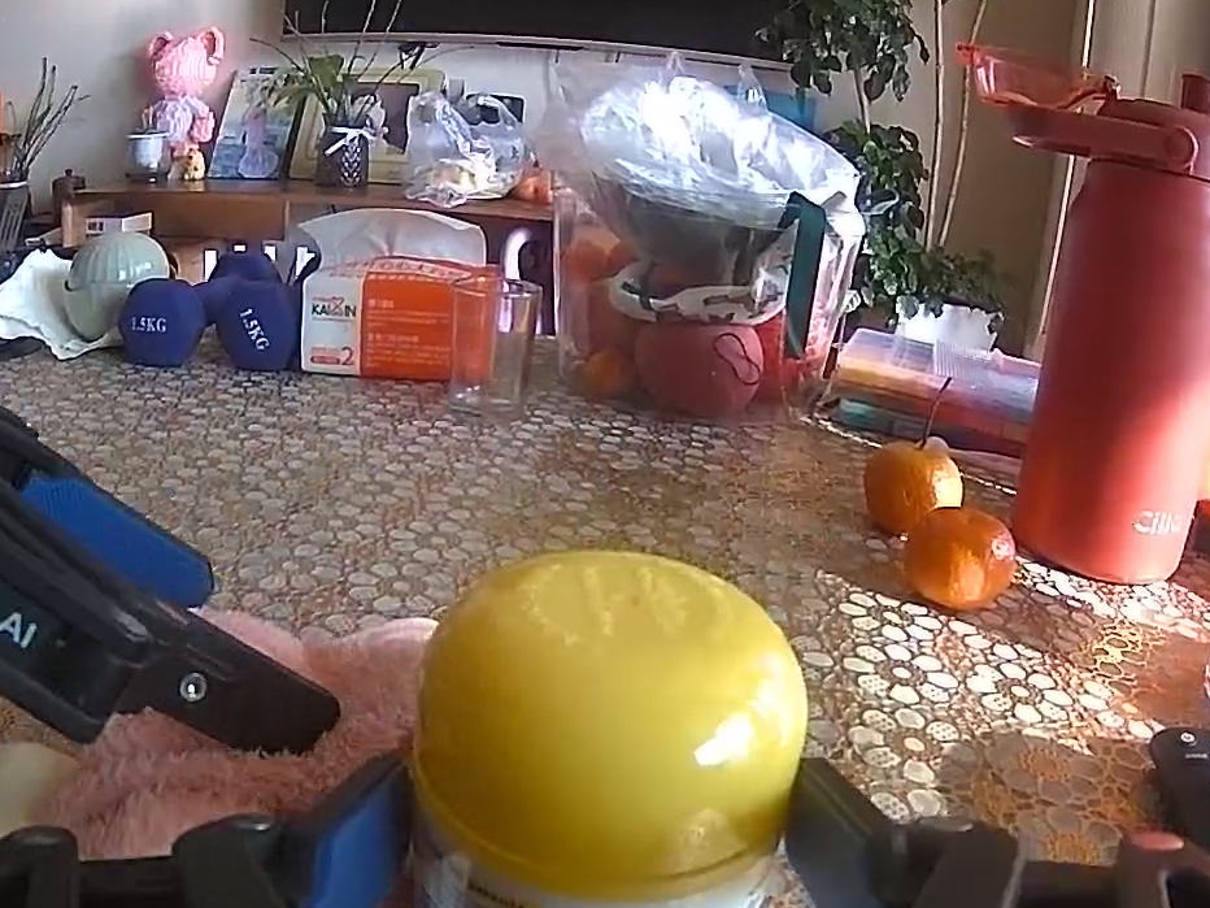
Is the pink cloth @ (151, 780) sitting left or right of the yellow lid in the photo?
Left.
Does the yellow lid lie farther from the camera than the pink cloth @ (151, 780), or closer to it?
Closer.
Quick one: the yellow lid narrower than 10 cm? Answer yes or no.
Yes.
